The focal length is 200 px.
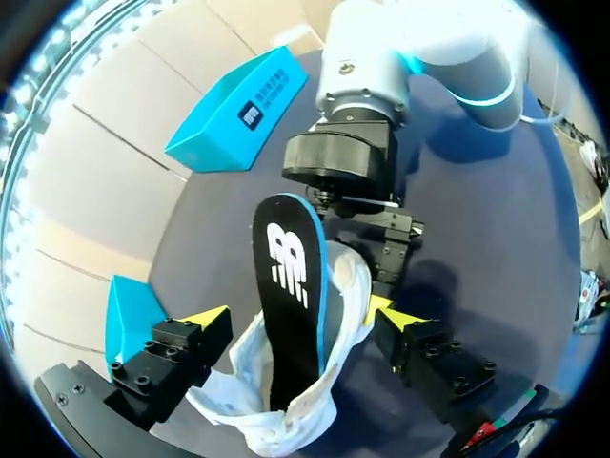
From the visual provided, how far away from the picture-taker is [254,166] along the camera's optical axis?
16.13 inches

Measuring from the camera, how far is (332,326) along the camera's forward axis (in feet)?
0.45

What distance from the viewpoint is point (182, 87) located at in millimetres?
1185

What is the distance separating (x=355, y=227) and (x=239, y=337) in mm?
240

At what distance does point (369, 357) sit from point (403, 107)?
0.26 metres

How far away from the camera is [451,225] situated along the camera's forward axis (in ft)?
0.63

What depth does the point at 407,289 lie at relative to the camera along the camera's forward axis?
196 mm

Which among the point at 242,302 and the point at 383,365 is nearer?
the point at 383,365

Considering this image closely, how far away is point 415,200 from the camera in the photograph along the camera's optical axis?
22.4 cm

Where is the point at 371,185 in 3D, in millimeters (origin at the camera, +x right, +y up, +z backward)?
(43, 31, -120)

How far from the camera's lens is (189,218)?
0.48 metres

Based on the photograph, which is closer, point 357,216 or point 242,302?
point 357,216

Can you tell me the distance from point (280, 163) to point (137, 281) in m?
0.56

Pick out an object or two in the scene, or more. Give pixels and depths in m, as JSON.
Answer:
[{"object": "black insole", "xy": [291, 285], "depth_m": 0.136}]

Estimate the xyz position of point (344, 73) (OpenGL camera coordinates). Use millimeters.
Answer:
(36, 139, -132)

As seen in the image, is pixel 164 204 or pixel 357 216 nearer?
pixel 357 216

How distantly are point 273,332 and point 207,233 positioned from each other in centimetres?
32.5

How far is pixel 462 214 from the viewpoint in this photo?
187 millimetres
